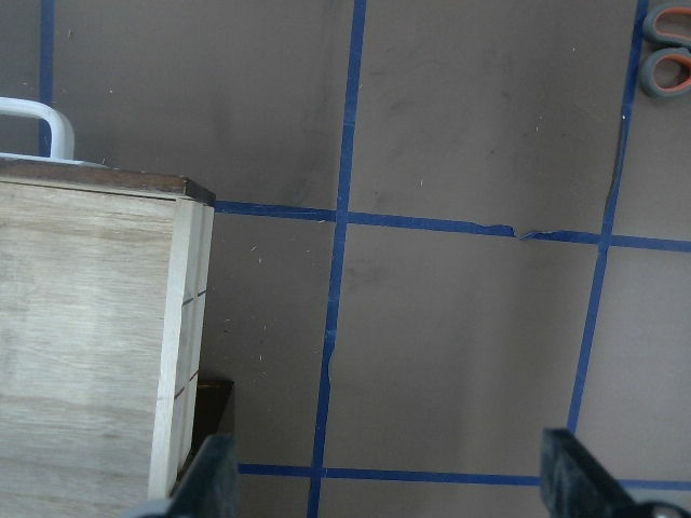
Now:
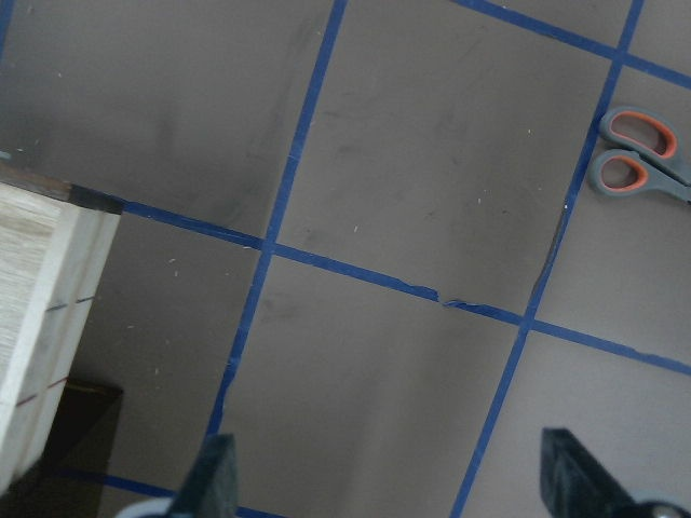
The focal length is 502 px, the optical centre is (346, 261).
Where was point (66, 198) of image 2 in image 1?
[183, 192]
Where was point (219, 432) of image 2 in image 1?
[330, 402]
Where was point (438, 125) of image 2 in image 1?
[484, 62]
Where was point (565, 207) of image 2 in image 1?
[623, 118]
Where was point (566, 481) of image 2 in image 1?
on the gripper
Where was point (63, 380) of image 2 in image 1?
[196, 372]
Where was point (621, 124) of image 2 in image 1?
[665, 23]
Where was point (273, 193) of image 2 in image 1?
[337, 164]
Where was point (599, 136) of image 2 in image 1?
[644, 40]
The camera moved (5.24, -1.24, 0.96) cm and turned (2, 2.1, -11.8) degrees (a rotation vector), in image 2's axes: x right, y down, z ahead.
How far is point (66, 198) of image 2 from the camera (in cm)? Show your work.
Same point in image 1: (183, 192)
Lens distortion: small
Without the rotation = (183, 192) rotated by (-2, -2.1, 11.8) degrees = (179, 175)
Parallax in x = 179 − 66 = 113 px
Pixels from centre = 179 − 346 = -167 px
Depth = (focal length × move right − pixels from centre × move ahead) / parallax = (502 × 5.24 − (-167) × 0.96) / 113 = (2630.48 − (-160.32)) / 113 = 2790.8 / 113 = 24.7 cm
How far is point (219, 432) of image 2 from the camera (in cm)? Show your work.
Same point in image 1: (330, 402)
Lens distortion: small
Without the rotation = (330, 402) rotated by (-2, -2.1, 11.8) degrees = (281, 413)
Parallax in x = 281 − 219 = 62 px
Pixels from centre = 281 − 346 = -65 px
Depth = (focal length × move right − pixels from centre × move ahead) / parallax = (502 × 5.24 − (-65) × 0.96) / 62 = (2630.48 − (-62.4)) / 62 = 2692.88 / 62 = 43.4 cm
